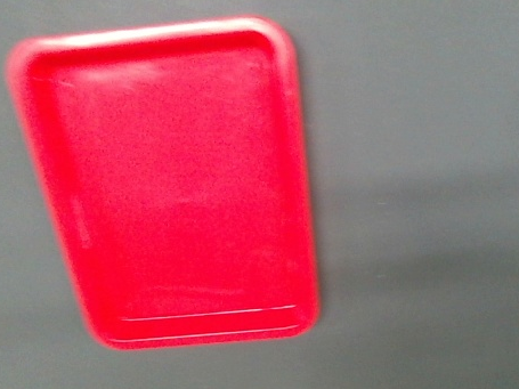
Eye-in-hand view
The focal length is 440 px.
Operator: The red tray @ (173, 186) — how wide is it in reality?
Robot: Measured across, the red tray @ (173, 186) comes to 27.5 centimeters.
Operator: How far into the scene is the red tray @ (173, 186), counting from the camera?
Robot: The red tray @ (173, 186) has a depth from the camera of 47.9 centimeters.
